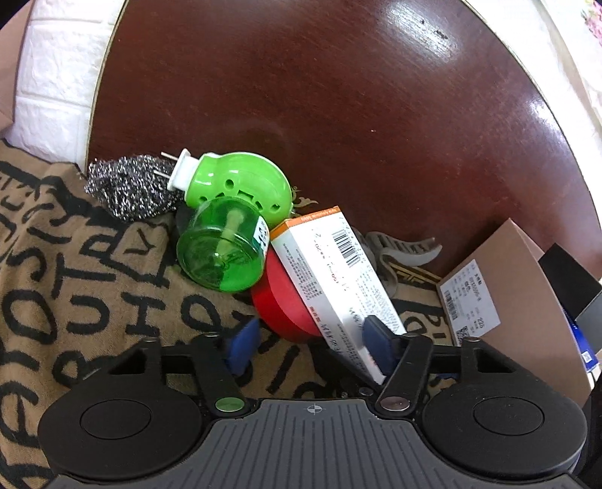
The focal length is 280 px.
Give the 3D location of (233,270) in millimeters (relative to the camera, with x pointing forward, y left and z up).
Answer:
(135, 39, -7)

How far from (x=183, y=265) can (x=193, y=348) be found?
0.059 metres

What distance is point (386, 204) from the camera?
23.1 cm

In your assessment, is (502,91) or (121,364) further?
(502,91)

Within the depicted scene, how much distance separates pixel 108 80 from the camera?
13.4 centimetres

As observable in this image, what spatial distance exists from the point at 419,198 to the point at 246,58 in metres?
0.177

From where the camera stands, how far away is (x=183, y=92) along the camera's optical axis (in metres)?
0.154

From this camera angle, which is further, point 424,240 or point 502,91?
point 424,240

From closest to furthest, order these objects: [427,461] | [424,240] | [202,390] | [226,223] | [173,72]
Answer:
[427,461] → [202,390] → [226,223] → [173,72] → [424,240]

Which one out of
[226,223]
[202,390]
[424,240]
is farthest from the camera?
[424,240]

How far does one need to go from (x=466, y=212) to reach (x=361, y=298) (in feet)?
0.520

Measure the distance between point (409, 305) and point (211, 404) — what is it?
0.761ft

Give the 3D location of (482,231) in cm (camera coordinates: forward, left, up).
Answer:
(26.0, -18.1, 2.5)

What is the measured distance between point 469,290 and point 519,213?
10.4cm

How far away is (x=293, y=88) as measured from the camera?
0.163 m

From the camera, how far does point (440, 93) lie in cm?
16.6

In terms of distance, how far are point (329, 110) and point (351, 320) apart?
5.44 inches

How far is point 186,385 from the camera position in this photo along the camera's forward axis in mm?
117

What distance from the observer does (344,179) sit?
213 mm

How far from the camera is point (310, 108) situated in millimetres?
173

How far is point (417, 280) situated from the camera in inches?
11.76

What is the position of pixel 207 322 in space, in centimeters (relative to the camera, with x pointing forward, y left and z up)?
(14.7, 5.8, -3.7)
